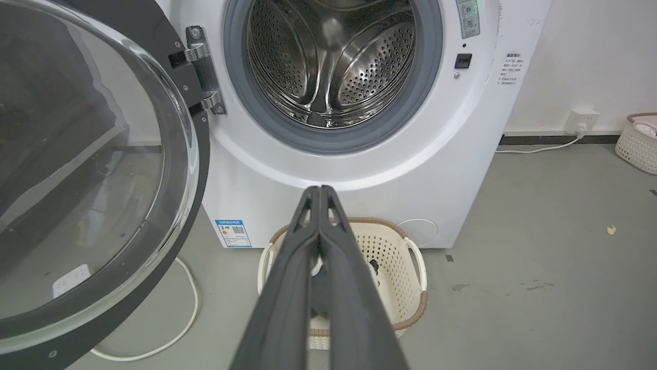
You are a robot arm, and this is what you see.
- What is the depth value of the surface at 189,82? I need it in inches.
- Roughly 14.5 inches
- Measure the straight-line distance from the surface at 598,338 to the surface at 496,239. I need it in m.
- Roughly 0.287 meters
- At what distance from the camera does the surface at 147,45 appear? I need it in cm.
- Roughly 29.3 centimeters
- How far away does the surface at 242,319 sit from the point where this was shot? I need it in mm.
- Roughly 559 millimeters
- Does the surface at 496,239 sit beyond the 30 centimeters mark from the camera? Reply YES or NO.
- YES
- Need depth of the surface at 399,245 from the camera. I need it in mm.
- Roughly 544 millimeters
